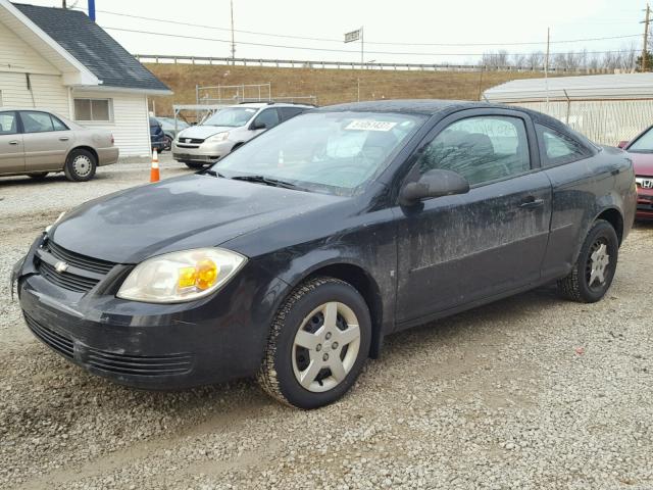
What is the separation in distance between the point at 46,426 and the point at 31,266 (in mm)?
872

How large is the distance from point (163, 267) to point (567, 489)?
1.99 metres

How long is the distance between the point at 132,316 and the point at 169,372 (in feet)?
1.00

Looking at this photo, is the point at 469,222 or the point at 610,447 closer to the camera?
the point at 610,447

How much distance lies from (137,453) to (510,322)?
2951mm

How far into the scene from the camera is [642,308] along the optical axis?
514 centimetres

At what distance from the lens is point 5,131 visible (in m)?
12.7

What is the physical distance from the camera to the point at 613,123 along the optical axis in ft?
70.3

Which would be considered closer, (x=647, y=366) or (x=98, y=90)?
(x=647, y=366)

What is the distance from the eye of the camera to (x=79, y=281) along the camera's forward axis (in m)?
3.08

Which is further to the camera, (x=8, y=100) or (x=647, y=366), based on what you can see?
(x=8, y=100)

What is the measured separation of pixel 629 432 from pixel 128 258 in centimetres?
255

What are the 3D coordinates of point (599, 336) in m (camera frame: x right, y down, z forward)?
(1.91, 0.64, 4.50)

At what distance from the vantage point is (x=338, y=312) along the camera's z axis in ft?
11.0

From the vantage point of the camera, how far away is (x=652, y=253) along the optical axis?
7180 mm

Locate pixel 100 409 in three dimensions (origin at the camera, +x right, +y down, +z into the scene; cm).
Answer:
(-116, 84, 330)

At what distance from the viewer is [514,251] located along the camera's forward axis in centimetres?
434

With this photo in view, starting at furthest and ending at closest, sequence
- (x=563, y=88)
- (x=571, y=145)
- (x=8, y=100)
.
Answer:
(x=563, y=88)
(x=8, y=100)
(x=571, y=145)

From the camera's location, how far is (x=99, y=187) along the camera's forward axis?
510 inches

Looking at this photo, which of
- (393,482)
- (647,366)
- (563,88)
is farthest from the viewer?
(563,88)

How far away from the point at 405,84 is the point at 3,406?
6518 cm

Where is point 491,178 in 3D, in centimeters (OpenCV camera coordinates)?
(109, -44, 426)

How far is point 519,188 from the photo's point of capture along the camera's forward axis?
14.3 feet
